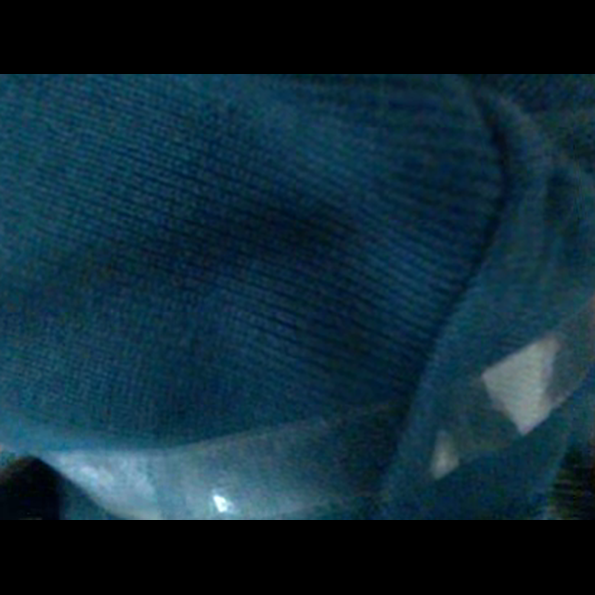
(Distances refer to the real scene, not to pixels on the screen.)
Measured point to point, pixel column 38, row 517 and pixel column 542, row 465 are 0.089 metres apart.
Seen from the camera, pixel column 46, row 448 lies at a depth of 0.075 metres.
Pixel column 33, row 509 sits 0.080 metres from the camera.
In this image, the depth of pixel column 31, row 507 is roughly 0.079 metres.
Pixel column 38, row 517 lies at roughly 0.082 metres from the camera.
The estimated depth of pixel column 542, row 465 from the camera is 0.082 metres.
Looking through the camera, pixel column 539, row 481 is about 0.082 metres away.
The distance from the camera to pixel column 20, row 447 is 0.075 metres.
